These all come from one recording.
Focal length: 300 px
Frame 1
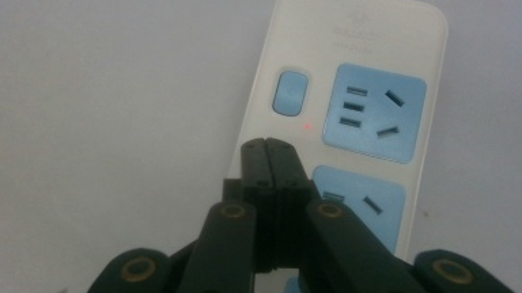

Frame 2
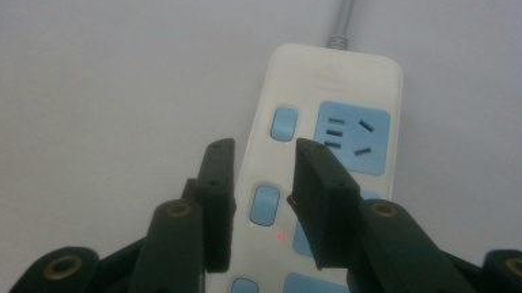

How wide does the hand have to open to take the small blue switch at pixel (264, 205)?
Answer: 1.1 centimetres.
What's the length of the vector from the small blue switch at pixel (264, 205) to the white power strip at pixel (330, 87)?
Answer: 7.2 centimetres.
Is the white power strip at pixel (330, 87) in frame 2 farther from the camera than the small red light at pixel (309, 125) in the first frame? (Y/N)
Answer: Y.
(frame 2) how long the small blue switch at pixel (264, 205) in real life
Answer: 1.9 centimetres.
